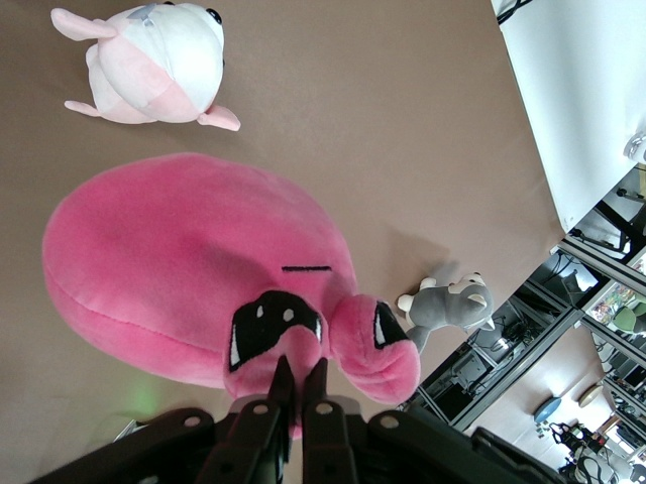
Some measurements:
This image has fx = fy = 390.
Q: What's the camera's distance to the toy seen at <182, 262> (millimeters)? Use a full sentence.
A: The range from the camera to the toy seen at <182, 262> is 198 mm.
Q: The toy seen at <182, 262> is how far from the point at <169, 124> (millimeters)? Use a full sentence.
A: A straight line from the point at <169, 124> to the toy seen at <182, 262> would be 364 mm long.
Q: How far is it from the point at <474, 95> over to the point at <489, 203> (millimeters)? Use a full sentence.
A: The distance of the point at <474, 95> from the point at <489, 203> is about 280 mm.
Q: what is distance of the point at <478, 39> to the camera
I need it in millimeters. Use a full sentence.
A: Looking through the camera, the point at <478, 39> is about 656 mm away.
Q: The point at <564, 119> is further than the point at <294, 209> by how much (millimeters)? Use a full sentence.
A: Subtracting the depth of the point at <294, 209> from that of the point at <564, 119> gives 659 mm.
